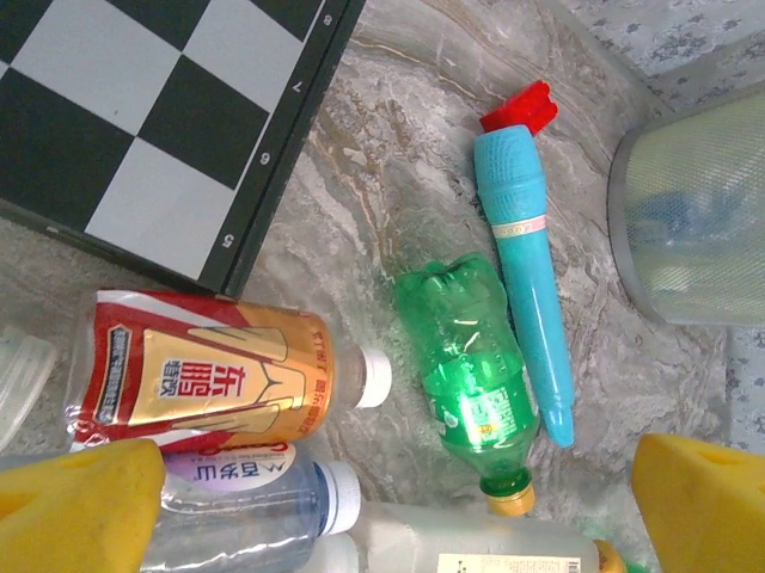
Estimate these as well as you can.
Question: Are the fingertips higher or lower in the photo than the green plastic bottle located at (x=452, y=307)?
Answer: lower

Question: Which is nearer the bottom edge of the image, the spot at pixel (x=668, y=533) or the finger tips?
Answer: the spot at pixel (x=668, y=533)

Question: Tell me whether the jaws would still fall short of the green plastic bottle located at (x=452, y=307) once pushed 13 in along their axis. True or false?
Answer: false

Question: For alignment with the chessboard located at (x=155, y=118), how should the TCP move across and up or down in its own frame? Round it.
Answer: left: 4 in and up: 2 in

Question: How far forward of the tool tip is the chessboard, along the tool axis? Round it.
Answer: 5 in

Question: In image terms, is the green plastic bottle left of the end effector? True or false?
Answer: false

